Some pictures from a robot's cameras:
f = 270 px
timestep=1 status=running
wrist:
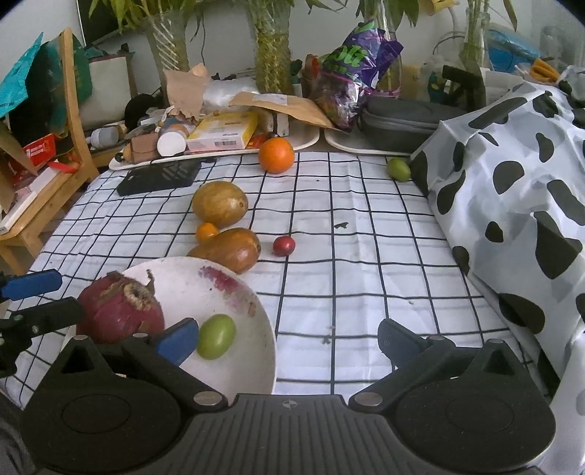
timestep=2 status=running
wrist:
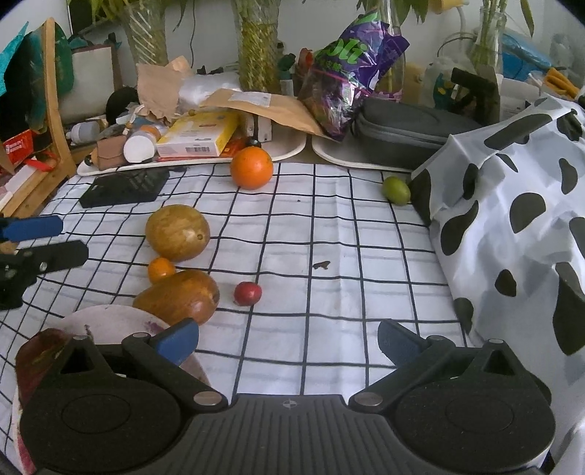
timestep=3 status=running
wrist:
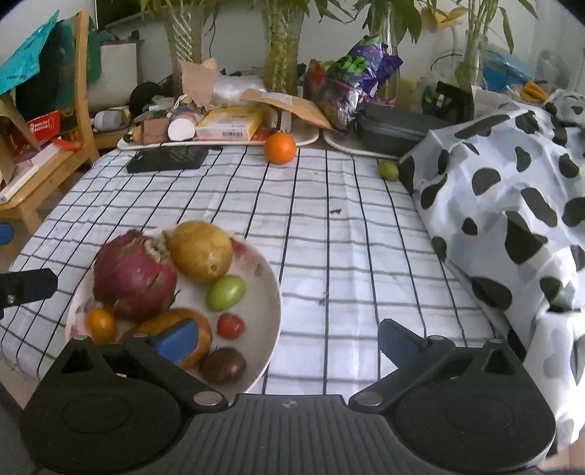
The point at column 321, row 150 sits 453 millimeters from the camera.
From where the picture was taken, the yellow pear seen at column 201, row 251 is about 220 millimeters away.
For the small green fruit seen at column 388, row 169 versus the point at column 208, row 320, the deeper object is the small green fruit seen at column 388, row 169.
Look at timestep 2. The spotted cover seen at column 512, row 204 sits 198 millimeters from the camera.
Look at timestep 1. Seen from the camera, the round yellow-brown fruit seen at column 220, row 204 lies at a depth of 281 millimeters.
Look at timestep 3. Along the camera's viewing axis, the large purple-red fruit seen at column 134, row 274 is 182 millimeters out.
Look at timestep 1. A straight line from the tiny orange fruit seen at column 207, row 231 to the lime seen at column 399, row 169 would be 262 millimeters long.
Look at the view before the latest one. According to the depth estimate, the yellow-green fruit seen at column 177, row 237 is 225 millimeters from the camera.
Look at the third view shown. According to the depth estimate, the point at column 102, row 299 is 179 millimeters from the camera.
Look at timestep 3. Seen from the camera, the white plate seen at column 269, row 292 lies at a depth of 226 millimeters.
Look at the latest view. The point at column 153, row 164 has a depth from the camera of 410 millimeters.
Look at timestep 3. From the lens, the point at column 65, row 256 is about 275 millimeters away.
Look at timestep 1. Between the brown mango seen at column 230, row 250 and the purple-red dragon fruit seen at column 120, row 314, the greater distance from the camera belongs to the brown mango.
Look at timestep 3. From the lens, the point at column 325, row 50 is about 821 millimeters away.
